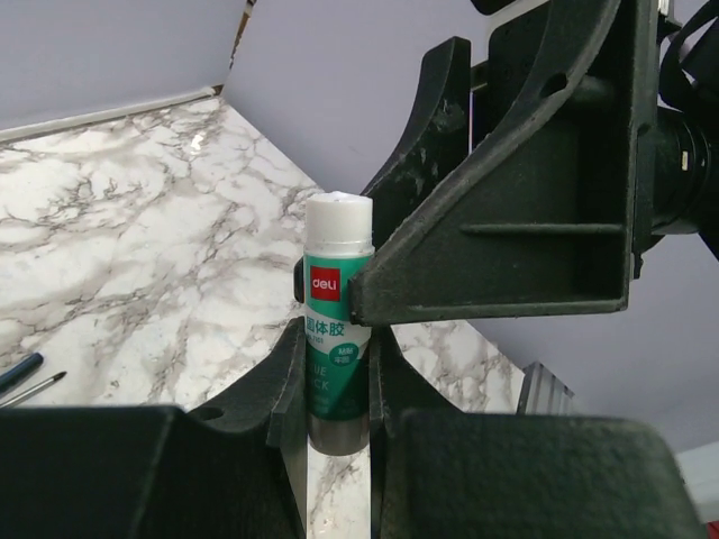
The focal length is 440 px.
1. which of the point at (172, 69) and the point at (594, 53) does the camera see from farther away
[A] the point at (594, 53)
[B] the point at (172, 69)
B
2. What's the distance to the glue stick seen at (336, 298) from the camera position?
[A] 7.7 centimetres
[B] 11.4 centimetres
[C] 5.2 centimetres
B
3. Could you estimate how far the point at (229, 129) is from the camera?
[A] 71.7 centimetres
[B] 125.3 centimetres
A
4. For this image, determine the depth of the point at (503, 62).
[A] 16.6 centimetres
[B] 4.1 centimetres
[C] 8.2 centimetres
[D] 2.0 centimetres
A
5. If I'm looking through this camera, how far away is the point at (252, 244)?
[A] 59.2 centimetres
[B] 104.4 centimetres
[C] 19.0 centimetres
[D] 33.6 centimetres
A
